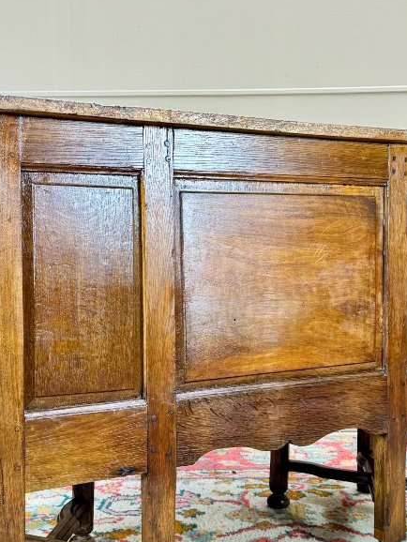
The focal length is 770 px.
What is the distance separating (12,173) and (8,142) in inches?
2.5

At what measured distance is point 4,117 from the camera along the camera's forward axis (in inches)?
62.6

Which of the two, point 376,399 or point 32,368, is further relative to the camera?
point 376,399

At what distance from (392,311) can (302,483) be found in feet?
3.70

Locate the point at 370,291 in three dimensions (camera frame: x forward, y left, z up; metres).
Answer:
(2.11, -0.46, -0.06)

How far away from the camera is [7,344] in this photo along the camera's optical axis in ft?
5.27

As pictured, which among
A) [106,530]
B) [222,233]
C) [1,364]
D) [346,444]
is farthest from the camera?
[346,444]

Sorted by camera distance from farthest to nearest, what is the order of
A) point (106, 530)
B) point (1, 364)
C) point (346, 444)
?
point (346, 444), point (106, 530), point (1, 364)

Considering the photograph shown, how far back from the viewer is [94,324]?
1728mm

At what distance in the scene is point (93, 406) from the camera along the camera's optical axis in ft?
5.65

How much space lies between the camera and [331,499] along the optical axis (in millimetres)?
2777

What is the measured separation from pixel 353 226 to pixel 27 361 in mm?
946

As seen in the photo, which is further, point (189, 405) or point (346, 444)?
point (346, 444)

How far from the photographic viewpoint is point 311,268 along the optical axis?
6.64 feet

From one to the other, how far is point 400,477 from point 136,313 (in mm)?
946

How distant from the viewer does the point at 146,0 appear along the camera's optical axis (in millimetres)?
3752

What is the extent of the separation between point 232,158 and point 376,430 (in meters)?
0.87

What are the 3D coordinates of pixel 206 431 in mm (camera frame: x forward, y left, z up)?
(1862, -9, -390)

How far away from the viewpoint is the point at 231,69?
3.77 m

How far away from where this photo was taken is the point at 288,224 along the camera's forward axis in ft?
6.52

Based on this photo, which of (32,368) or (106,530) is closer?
(32,368)

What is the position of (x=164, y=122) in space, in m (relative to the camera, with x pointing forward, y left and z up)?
(1.76, 0.09, 0.34)

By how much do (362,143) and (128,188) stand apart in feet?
2.32
